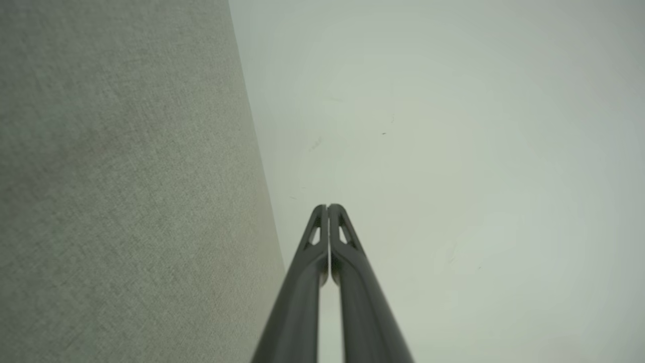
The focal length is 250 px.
Prompt: Estimate how far from the lens the spot at x=68, y=280 is.
(A) 75 centimetres (B) 20 centimetres (C) 10 centimetres (D) 39 centimetres
Response: (C)

Prompt: Estimate how far from the lens the spot at x=176, y=77 is.
(A) 18 centimetres (B) 11 centimetres
Response: (A)

Prompt: Estimate how far from the lens the spot at x=124, y=297 is.
(A) 4 centimetres (B) 25 centimetres (C) 7 centimetres (D) 13 centimetres
Response: (D)

